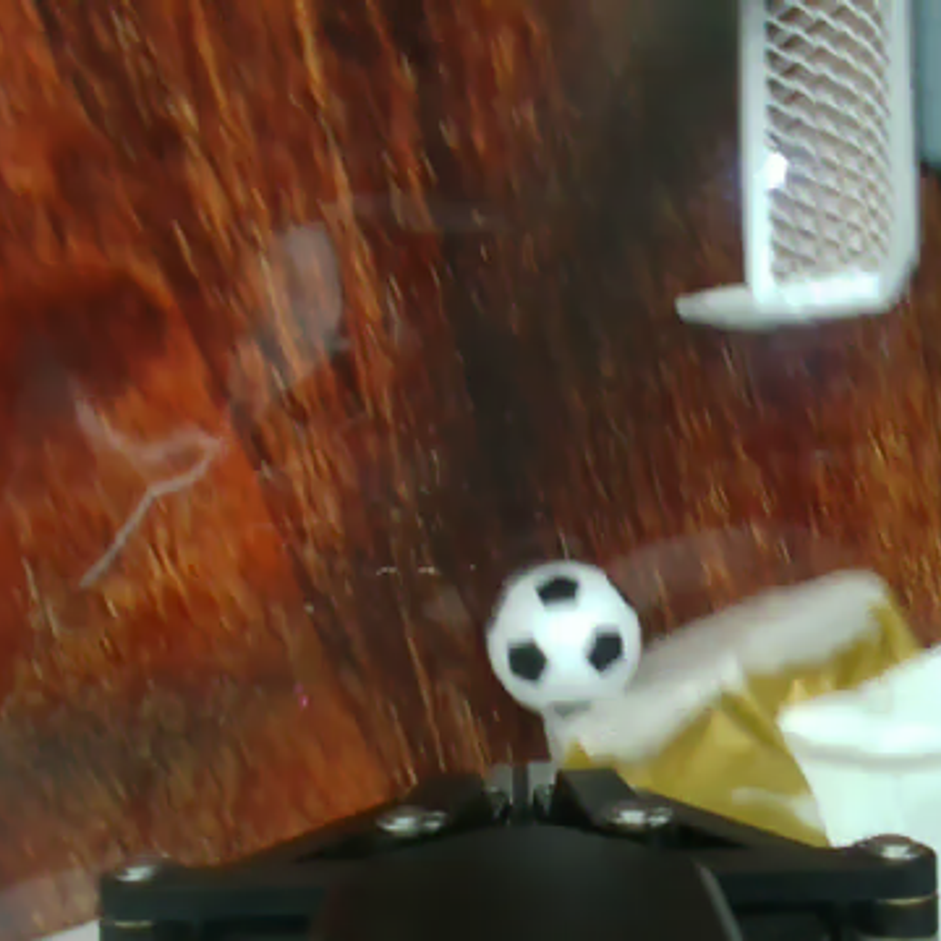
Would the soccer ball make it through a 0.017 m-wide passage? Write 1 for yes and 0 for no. 0
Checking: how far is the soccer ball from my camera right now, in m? 0.272 m
